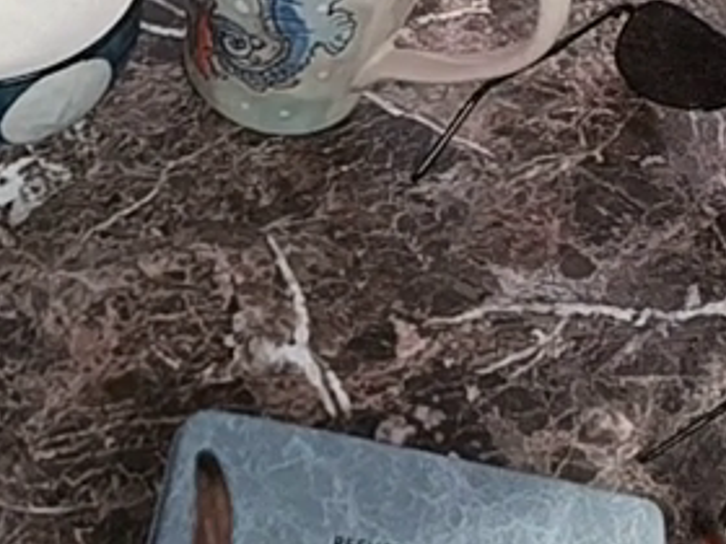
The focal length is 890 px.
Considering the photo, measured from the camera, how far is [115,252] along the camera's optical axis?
29.9cm

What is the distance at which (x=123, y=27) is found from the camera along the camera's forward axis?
0.27 meters

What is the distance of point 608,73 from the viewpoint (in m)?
0.42

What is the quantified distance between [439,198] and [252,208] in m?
0.07

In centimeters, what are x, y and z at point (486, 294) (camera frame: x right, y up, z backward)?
(4.7, -0.8, -33.6)

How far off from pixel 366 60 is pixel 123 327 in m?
0.13

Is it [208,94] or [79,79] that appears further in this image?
[208,94]

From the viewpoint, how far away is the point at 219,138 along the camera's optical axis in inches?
13.15

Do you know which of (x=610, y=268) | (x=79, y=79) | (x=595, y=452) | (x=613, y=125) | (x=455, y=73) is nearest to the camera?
(x=79, y=79)

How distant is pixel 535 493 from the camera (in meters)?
0.27

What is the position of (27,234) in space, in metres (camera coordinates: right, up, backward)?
(-0.115, 0.014, -0.292)

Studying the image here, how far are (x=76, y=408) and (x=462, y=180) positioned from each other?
6.99 inches

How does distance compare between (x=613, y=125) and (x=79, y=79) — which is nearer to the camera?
(x=79, y=79)

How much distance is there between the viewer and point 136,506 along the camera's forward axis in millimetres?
260

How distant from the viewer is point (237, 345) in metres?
0.30

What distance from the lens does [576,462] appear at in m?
0.31

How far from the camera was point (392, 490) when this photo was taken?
0.825ft

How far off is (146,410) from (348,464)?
7.1 cm

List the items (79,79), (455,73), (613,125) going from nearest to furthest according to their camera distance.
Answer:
(79,79) < (455,73) < (613,125)

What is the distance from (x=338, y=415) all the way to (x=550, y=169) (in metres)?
0.15

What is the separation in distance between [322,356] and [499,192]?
0.11 meters

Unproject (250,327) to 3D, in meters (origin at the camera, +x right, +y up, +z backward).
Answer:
(-0.038, -0.019, -0.300)

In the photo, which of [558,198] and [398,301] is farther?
[558,198]
